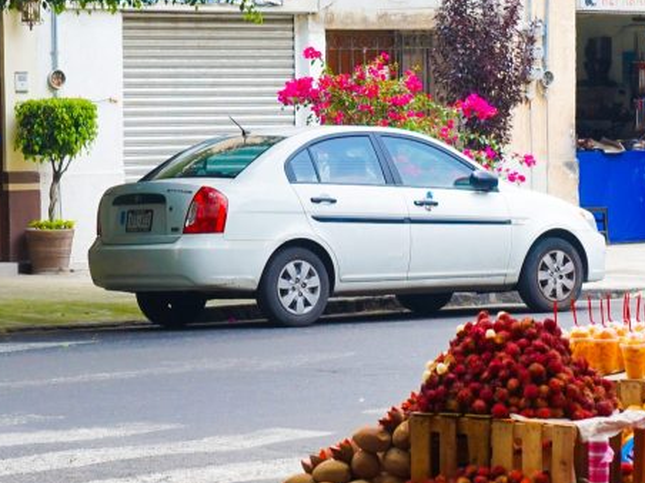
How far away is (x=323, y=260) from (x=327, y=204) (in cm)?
53

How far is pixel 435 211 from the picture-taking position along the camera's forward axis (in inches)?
1154

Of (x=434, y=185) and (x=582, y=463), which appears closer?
(x=582, y=463)

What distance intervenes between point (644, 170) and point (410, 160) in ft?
52.2

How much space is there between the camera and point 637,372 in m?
11.0

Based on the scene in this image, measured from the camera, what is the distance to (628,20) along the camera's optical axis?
4625cm

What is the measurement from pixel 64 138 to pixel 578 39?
37.0 ft

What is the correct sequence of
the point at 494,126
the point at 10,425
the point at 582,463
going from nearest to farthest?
the point at 582,463
the point at 10,425
the point at 494,126

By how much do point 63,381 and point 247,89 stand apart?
713 inches

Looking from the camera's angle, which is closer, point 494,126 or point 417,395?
point 417,395

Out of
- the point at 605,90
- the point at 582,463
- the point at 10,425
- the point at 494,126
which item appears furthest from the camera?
the point at 605,90

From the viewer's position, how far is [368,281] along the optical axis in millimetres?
28905

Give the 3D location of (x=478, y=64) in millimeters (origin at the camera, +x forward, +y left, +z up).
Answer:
(37846, -1707, 1932)

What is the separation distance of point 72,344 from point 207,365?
2.90 metres

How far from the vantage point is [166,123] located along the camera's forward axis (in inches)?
1559

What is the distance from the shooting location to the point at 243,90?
40510mm

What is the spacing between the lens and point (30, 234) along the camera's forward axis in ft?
122

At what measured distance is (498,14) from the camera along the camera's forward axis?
38.5m

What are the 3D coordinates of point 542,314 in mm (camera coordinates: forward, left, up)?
(30121, -1920, -633)

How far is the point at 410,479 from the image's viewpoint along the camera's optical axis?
408 inches

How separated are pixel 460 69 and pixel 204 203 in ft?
34.9

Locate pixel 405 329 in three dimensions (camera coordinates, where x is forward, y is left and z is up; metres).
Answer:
(28.03, -0.68, -0.72)
